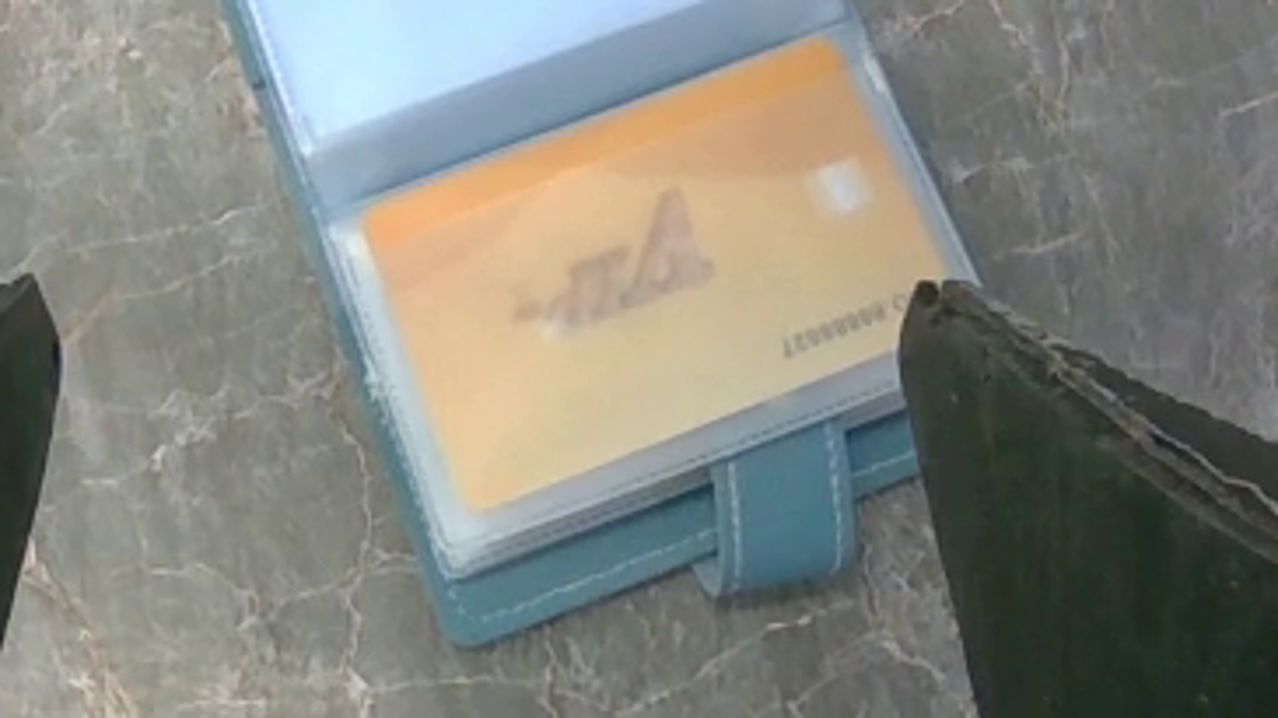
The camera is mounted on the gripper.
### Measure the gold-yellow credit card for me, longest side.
8.7 centimeters

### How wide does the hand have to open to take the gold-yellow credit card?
5.2 centimeters

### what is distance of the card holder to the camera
25.0 centimeters

